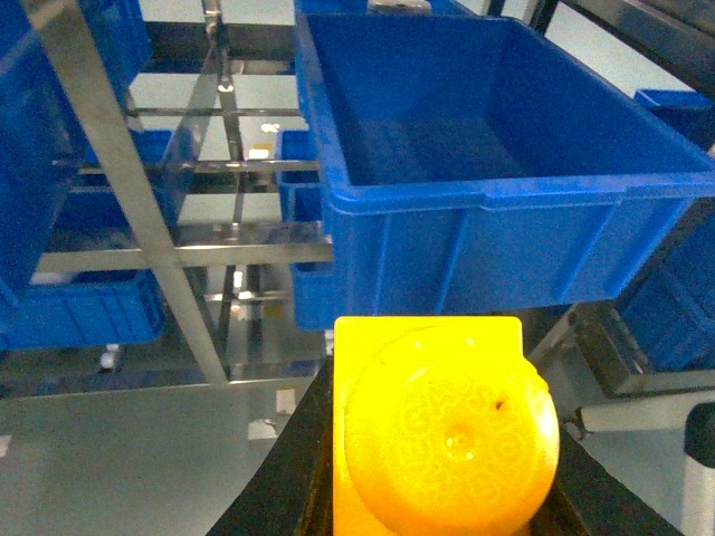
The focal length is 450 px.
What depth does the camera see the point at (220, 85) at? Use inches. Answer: 41.1 inches
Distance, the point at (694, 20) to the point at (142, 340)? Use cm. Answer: 109.6 centimetres
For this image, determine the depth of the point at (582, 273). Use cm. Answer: 45.9 centimetres
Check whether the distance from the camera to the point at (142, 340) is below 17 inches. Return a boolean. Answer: false
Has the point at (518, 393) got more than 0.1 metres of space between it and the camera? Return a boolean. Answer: false
